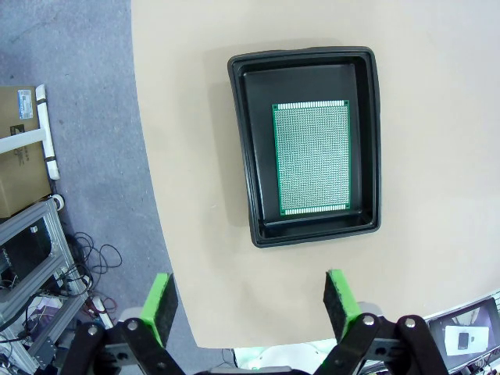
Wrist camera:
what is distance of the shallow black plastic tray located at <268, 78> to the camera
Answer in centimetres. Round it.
Roughly 26 centimetres

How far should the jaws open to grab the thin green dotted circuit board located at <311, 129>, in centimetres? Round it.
Roughly 8 centimetres

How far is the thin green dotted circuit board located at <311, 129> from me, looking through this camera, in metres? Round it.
Roughly 0.28 metres

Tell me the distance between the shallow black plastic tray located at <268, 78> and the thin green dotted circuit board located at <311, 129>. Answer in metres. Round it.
Roughly 0.07 metres

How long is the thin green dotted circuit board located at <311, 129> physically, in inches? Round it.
Roughly 5 inches

